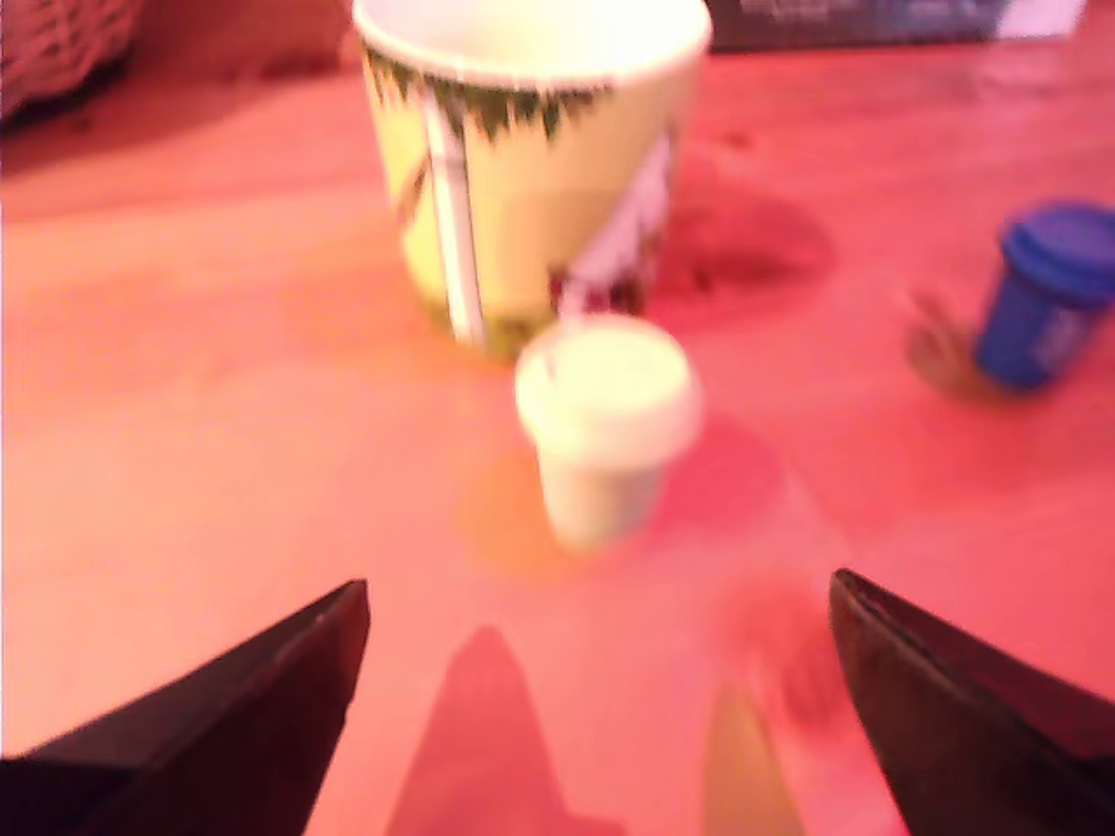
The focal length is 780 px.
Q: To centre the dark blue capsule at [1046, 296], which direction would be counterproductive to pan, left or right?
A: Left.
Q: Looking from the camera, where would a wedge on the dark blue capsule at [1046, 296] stop it from drifting sideways into the yellow illustrated mug, right or left?
A: Left.
Q: If you crop this photo a little at a time from the top edge, which of the yellow illustrated mug or the dark blue capsule at [1046, 296] gets cut off first?
A: The yellow illustrated mug.
